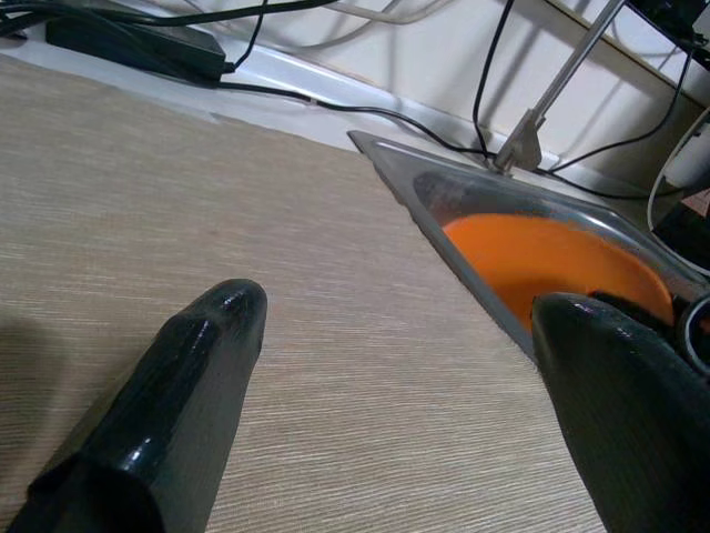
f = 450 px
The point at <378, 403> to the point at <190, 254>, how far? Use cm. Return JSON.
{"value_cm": 11}

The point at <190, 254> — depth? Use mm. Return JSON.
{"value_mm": 205}

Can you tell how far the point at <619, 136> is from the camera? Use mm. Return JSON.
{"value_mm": 747}

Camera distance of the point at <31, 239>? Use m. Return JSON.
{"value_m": 0.17}

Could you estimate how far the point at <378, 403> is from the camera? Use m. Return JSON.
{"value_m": 0.19}

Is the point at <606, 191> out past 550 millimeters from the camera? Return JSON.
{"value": true}

